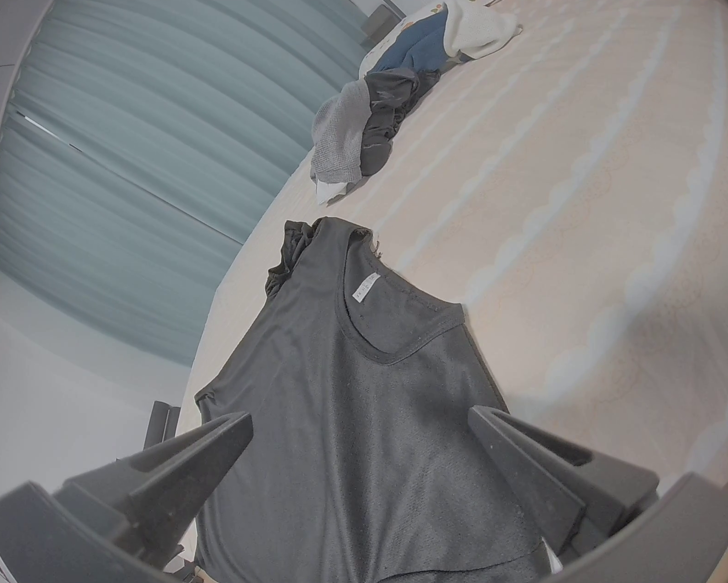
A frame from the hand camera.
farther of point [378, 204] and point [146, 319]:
point [146, 319]
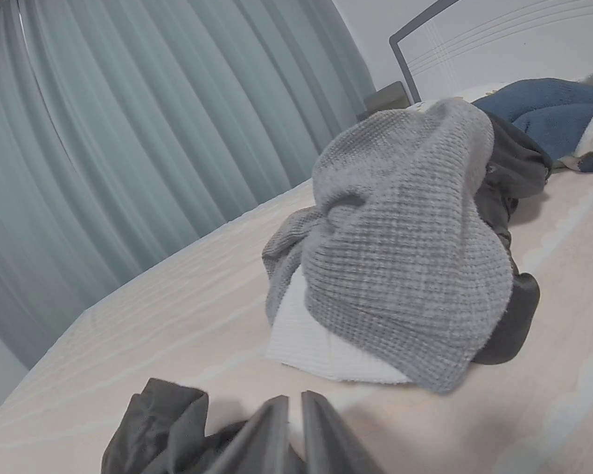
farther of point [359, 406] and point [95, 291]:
point [95, 291]
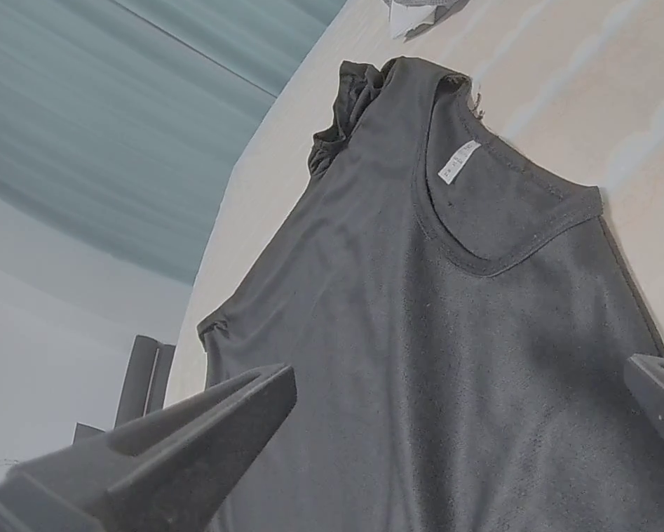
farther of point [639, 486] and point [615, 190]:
point [615, 190]
